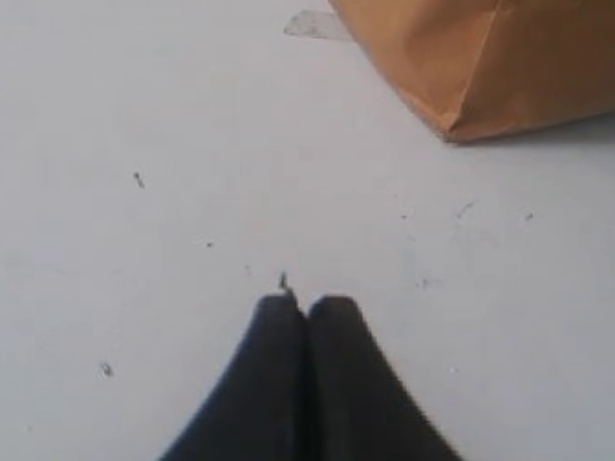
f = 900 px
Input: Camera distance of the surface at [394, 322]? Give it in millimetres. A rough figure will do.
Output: 295
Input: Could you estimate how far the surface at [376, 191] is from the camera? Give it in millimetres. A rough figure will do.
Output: 333
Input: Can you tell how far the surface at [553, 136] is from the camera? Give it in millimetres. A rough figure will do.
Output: 378
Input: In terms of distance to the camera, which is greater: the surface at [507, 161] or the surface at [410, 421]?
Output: surface at [507, 161]
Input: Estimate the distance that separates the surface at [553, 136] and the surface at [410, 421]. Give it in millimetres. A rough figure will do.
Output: 309
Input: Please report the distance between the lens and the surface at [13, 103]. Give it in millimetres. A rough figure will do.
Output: 326
